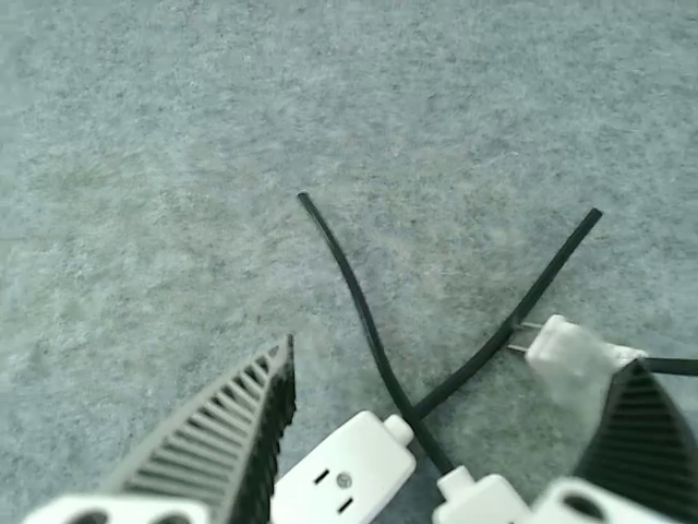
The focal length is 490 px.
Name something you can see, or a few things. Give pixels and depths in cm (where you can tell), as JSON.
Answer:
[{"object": "socket", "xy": [344, 475], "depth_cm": 17.1}, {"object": "loose plug", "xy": [567, 348]}]

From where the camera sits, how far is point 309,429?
19.8 cm

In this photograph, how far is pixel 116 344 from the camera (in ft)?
0.716

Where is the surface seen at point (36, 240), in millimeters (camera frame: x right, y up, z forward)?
(-154, 11, 246)

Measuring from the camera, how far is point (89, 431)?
20.1 cm

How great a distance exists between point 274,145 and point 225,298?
0.092 m

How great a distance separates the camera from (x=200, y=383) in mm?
208

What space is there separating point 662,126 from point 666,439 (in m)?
0.238

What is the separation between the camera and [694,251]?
23.0 centimetres

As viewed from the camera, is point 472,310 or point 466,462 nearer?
point 466,462

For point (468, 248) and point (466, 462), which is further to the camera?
point (468, 248)

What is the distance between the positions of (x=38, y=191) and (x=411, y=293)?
0.662ft

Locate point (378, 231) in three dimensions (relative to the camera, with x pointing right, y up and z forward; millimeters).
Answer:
(16, 15, 241)

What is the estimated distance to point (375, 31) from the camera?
0.311 metres

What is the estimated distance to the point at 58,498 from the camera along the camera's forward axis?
0.189m

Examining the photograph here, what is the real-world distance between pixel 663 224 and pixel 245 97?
230mm

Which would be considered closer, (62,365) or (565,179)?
(62,365)

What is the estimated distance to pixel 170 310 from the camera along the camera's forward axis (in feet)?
0.738
